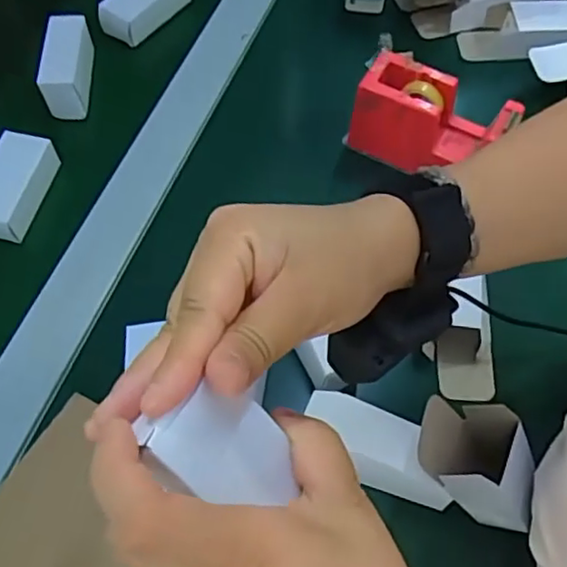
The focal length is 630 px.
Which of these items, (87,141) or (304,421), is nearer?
(304,421)

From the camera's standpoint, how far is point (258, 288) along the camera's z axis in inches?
9.01

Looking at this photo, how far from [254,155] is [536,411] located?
41.3cm

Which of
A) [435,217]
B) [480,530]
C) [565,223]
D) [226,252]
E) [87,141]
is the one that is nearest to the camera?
[226,252]

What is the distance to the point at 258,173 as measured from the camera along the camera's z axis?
29.11 inches

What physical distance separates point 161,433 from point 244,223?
7.9 cm

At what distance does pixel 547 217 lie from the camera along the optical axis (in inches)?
12.15

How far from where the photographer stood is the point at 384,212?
258mm

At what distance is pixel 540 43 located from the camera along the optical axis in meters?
0.601

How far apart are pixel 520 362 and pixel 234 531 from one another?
1.172ft

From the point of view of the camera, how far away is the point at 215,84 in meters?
0.885

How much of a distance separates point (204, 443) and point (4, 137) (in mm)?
435

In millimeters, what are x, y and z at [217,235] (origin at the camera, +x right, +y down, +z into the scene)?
(-24, -17, 228)

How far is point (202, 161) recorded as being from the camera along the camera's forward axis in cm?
73.2

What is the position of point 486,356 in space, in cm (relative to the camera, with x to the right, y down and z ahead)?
(15.4, 5.5, 48.0)

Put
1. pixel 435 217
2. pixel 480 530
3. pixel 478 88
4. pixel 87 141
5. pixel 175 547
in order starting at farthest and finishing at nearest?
pixel 87 141
pixel 478 88
pixel 480 530
pixel 435 217
pixel 175 547

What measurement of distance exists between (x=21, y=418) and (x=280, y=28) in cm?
57.6

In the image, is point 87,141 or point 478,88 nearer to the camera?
point 478,88

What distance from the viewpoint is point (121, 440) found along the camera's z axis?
0.627ft

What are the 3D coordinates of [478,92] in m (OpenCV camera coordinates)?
(0.198, -0.193, 0.637)

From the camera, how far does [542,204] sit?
307mm

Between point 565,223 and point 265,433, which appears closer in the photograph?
point 265,433

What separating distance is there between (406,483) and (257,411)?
22.4 centimetres
